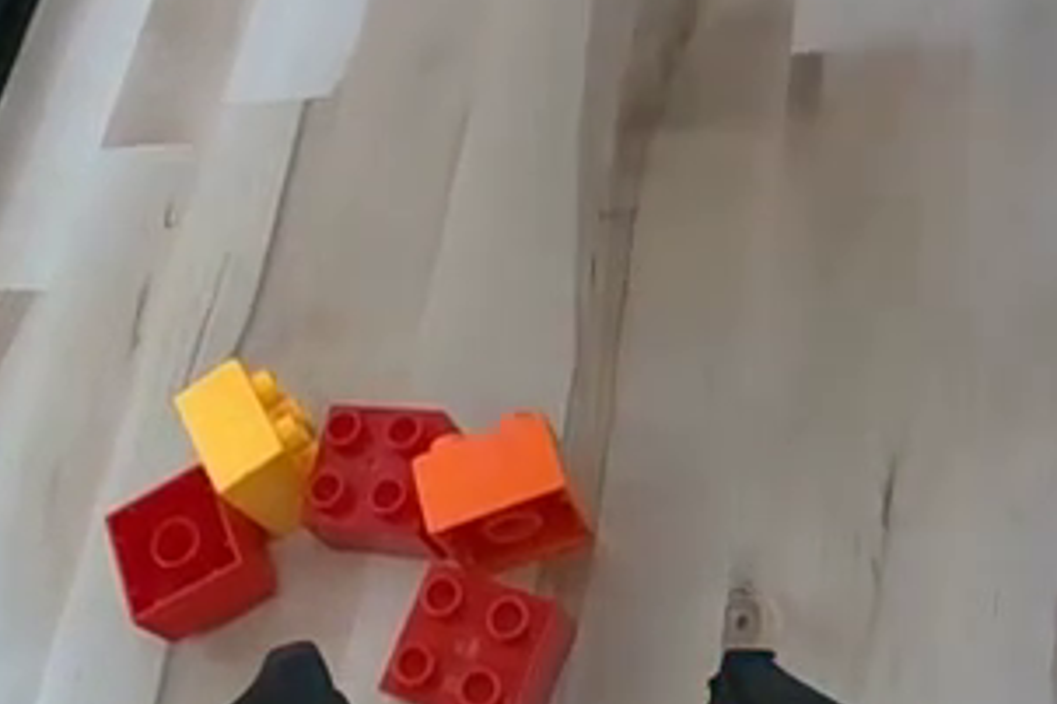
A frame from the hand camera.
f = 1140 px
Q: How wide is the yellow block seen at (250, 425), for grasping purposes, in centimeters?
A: Looks like 2.8 cm.
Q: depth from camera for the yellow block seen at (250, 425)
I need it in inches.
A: Approximately 10.8 in.
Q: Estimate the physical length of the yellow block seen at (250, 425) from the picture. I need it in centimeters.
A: I'd say 4.3 cm.
